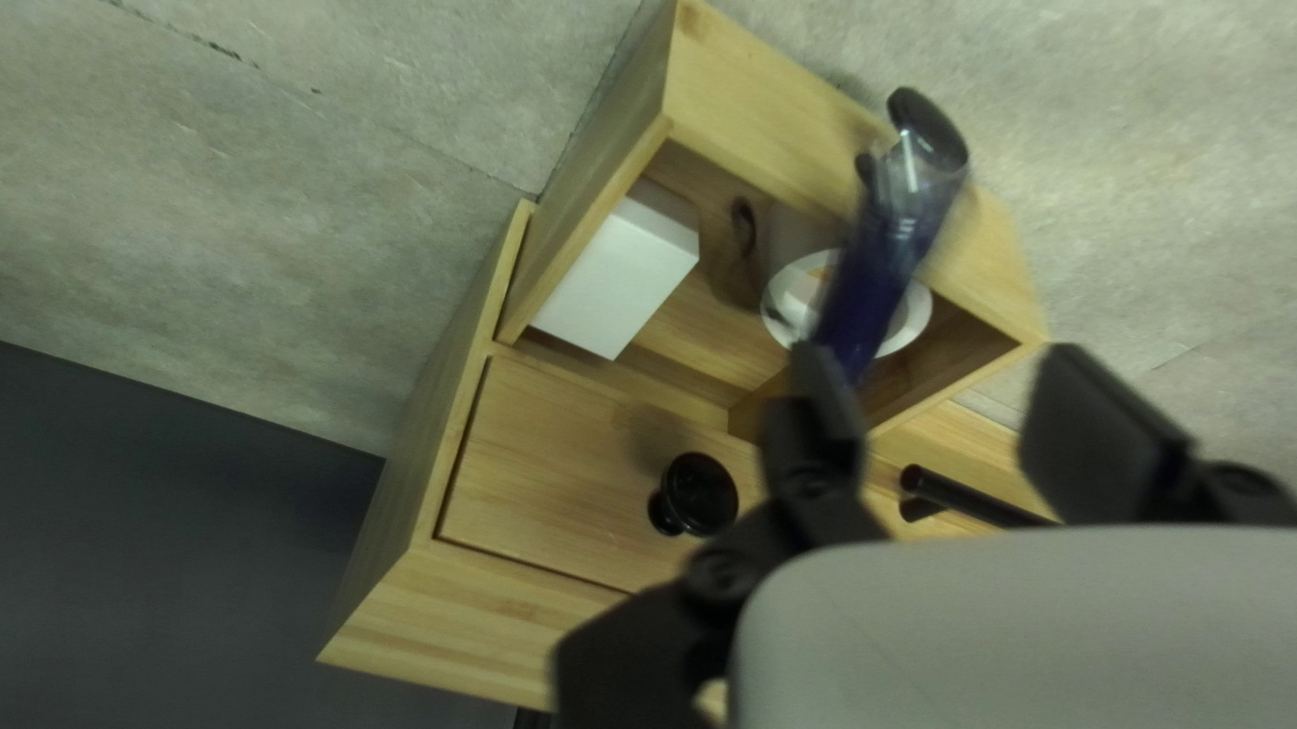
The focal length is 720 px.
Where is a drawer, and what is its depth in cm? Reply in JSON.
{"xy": [569, 444], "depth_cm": 25.9}
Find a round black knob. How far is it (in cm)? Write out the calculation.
Location: (696, 499)
Endpoints: (654, 493), (737, 496)
Span in the image = √((737 − 654)² + (496 − 493)²) = 83 px
True span ≈ 3.0 cm
Distance = focal length × true span ÷ span in the image = 720 × 3.0 ÷ 83 = 26.0 cm
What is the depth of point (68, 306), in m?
0.420
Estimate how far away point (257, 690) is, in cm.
46.3
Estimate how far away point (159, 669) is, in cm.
44.6
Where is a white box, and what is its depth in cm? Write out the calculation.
Location: (637, 259)
Endpoints: (573, 343), (683, 198)
Span in the image = √((683 − 573)² + (343 − 198)²) = 182 px
True span ≈ 7.0 cm
Distance = focal length × true span ÷ span in the image = 720 × 7.0 ÷ 182 = 27.7 cm
